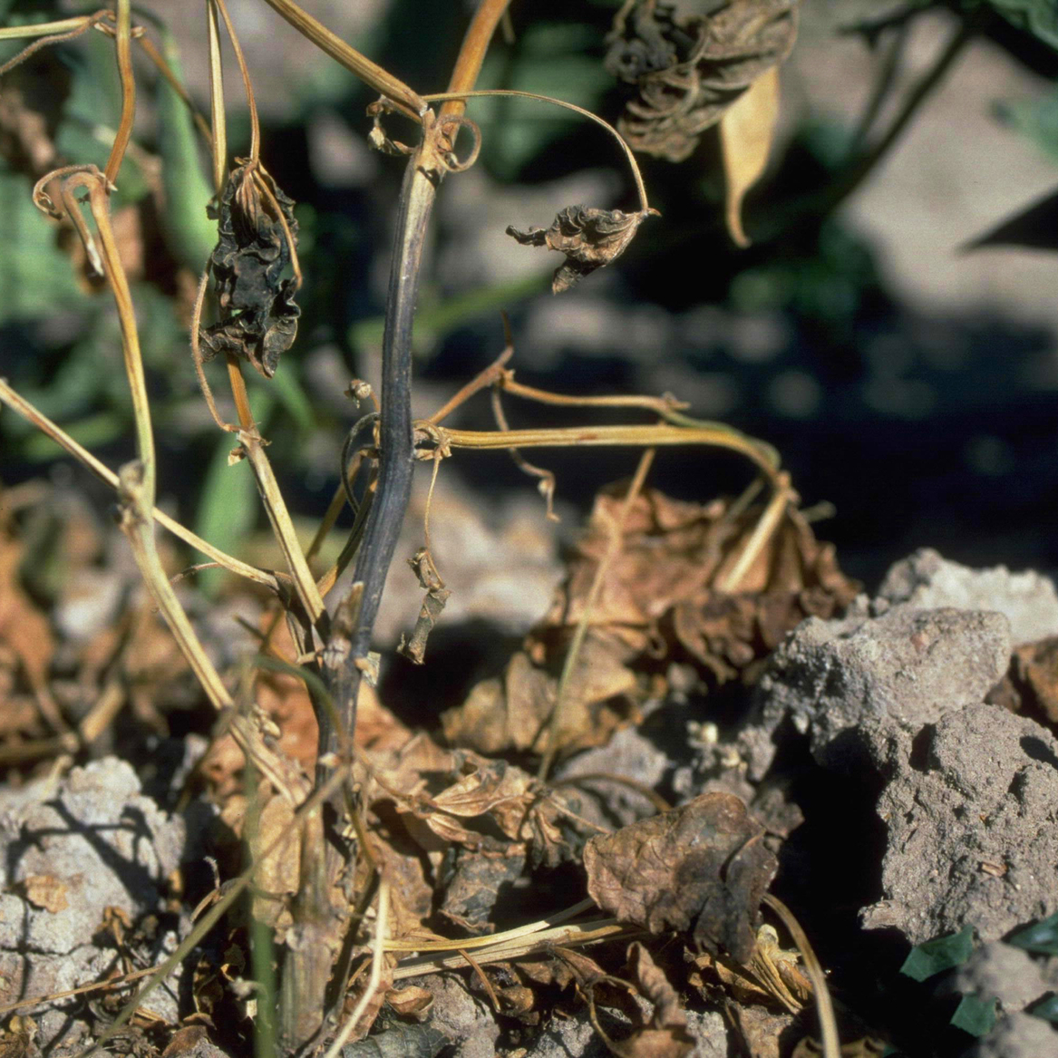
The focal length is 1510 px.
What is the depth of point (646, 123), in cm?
27.5
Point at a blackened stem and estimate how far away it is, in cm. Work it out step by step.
Location: (393, 446)
Opposite edges: (319, 779), (431, 132)
Apparent span = √((431 - 319)² + (779 - 132)²) = 657 px
Actual span ≈ 9.0 cm
Distance from the camera = focal length × actual span / apparent span = 1510 × 9.0 / 657 = 20.7 cm
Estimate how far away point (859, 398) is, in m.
0.437
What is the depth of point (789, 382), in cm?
44.1
